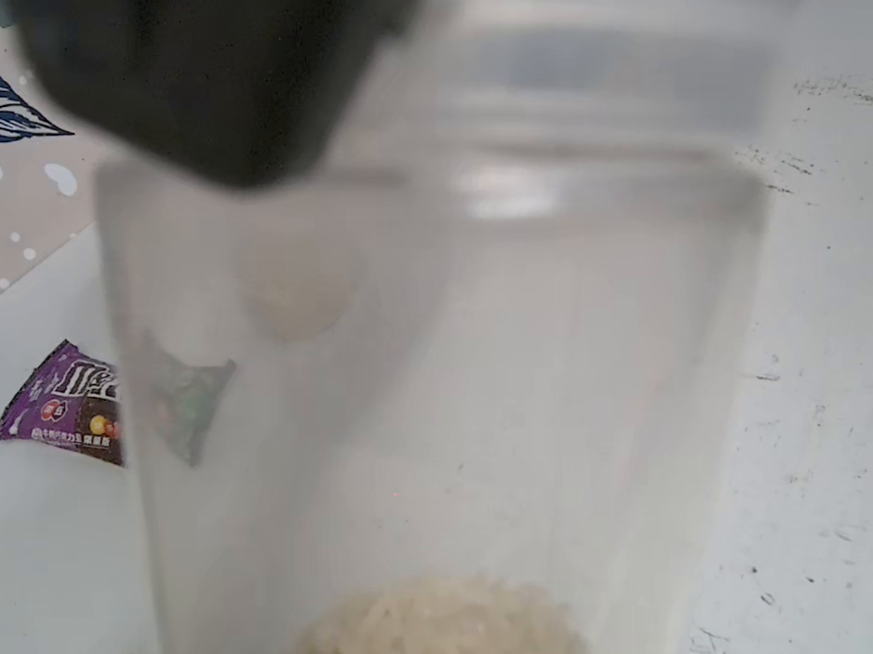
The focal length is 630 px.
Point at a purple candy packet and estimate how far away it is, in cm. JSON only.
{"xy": [61, 412], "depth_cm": 32.8}
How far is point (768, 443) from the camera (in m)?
0.243
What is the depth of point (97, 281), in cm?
44.2
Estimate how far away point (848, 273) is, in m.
0.288
